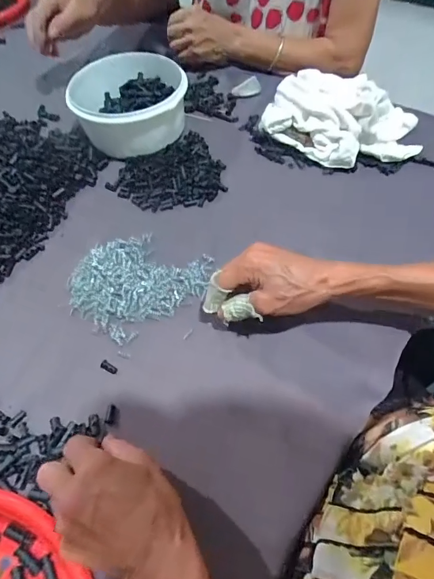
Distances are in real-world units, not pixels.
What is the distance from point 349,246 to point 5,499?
2.067 feet

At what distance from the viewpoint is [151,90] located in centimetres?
57.9

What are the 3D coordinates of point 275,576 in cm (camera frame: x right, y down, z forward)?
(4.3, 21.2, 29.5)

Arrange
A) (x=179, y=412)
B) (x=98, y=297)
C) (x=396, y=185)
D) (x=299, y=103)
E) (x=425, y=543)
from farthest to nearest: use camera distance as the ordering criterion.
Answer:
(x=396, y=185) → (x=299, y=103) → (x=98, y=297) → (x=179, y=412) → (x=425, y=543)

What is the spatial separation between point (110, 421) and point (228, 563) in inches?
5.92

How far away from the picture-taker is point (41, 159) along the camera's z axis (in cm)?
53.4

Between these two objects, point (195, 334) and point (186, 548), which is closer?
point (186, 548)

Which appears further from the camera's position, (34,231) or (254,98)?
(254,98)

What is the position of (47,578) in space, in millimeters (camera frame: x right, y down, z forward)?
(-127, 216, 298)

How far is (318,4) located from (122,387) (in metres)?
0.673

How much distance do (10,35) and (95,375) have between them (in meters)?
0.766

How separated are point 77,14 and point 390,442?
0.696m

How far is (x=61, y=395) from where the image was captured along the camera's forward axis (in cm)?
38.3

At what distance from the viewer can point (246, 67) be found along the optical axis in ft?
2.279

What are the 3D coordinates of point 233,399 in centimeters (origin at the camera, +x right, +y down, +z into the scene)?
(1.6, 10.7, 38.8)

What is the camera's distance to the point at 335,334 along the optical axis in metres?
0.405

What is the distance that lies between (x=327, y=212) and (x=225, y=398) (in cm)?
42.0

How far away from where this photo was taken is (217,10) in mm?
688

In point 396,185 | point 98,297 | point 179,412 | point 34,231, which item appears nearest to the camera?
point 179,412

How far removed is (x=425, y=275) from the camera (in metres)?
0.338

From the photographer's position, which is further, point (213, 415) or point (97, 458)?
point (213, 415)

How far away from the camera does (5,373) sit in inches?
15.65

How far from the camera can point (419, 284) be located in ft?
1.116
